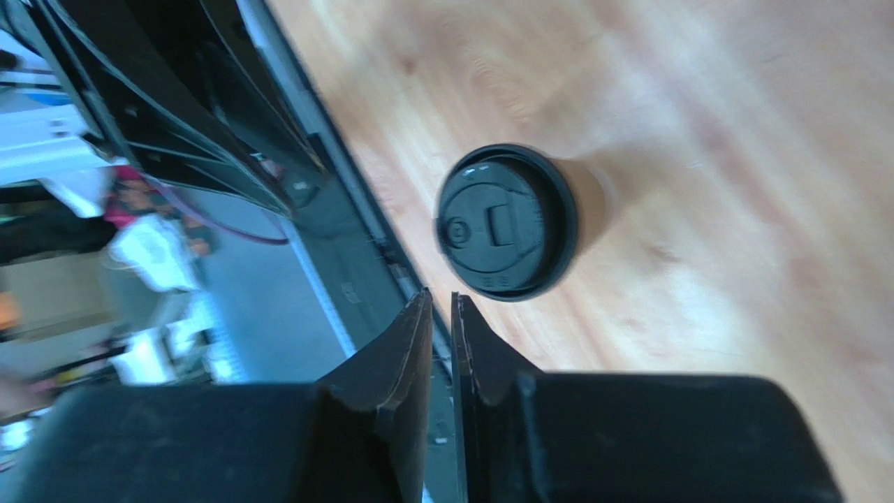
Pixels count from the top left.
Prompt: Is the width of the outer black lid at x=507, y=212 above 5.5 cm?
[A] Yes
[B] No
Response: A

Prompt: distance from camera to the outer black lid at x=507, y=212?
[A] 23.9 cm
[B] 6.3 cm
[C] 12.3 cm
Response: A

